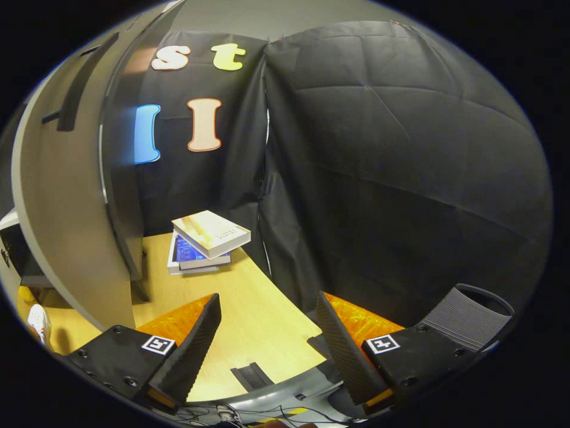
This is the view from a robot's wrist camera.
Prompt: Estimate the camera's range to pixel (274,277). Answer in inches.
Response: about 39.5 inches

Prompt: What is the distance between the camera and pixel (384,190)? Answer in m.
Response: about 0.511 meters

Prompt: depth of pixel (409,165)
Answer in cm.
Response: about 43.4 centimeters

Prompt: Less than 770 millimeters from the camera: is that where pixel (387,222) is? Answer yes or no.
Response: yes

